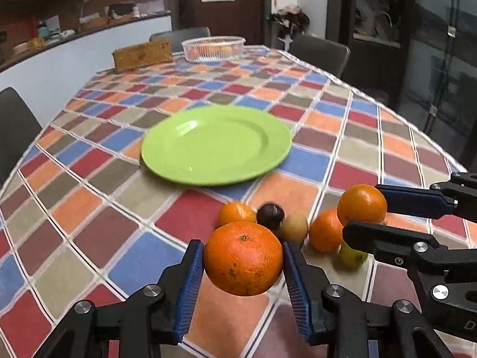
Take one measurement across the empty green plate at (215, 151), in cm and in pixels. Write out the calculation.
True span ~ 21.8 cm
Opposite edges: (140, 147), (292, 144)
Span in the image = sqrt((292 - 140)**2 + (147 - 144)**2) = 152 px
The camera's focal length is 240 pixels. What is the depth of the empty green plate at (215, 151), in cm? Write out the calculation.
Depth = focal length * true span / span in the image = 240 * 21.8 / 152 = 34.4 cm
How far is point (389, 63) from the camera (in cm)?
196.6
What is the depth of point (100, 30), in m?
1.372
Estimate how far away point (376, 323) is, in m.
0.064
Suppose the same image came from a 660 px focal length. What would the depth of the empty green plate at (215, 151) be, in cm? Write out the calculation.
Depth = focal length * true span / span in the image = 660 * 21.8 / 152 = 94.7 cm
